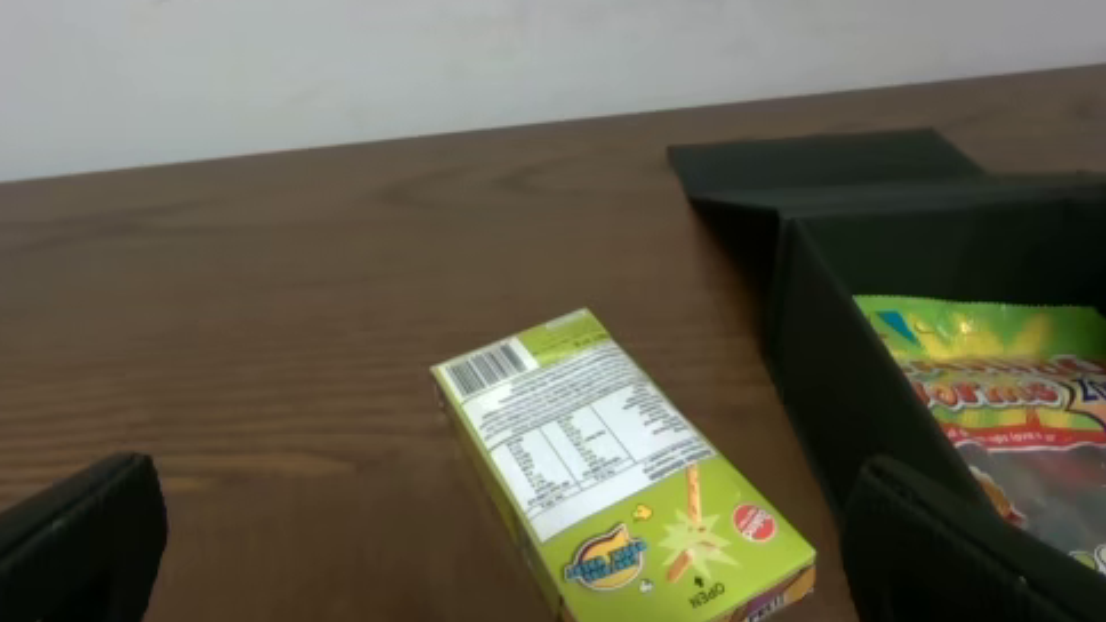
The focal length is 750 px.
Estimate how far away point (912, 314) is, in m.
0.330
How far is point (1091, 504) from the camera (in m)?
0.238
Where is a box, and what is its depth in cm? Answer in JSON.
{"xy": [666, 554], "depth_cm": 24.1}
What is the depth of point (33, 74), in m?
0.572
